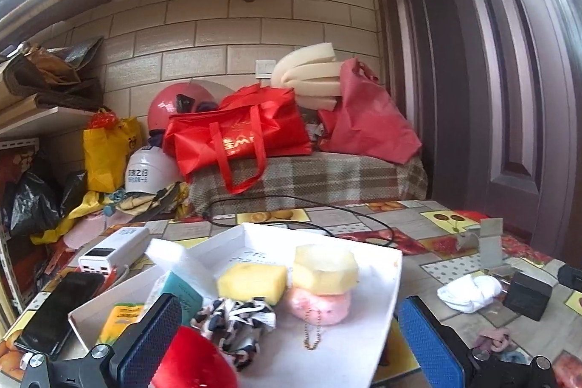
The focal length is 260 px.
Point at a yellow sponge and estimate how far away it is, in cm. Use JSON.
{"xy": [245, 281], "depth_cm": 23.5}
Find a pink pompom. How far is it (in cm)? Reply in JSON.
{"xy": [325, 310], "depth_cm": 22.6}
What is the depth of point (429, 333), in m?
0.080
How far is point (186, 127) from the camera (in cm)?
65.1
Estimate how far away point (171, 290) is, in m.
0.219
